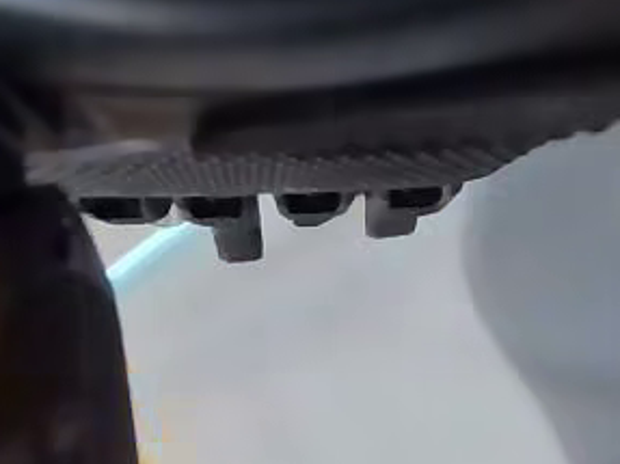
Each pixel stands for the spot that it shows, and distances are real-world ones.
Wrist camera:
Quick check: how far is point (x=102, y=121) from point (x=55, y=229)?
13 millimeters.
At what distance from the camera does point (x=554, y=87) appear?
75 millimeters.
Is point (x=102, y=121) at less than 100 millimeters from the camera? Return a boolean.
True
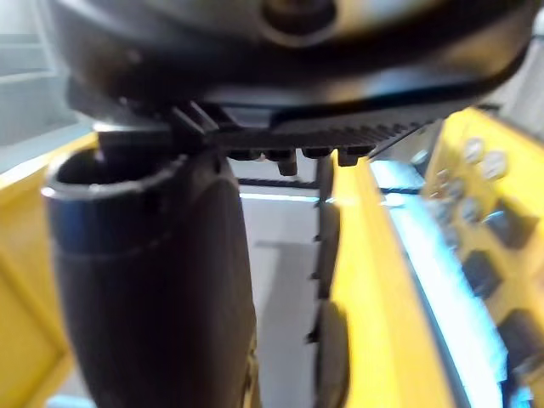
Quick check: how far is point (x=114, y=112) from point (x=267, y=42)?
36 millimeters.
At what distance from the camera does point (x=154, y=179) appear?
51 millimeters.
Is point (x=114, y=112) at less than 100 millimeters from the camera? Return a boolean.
True
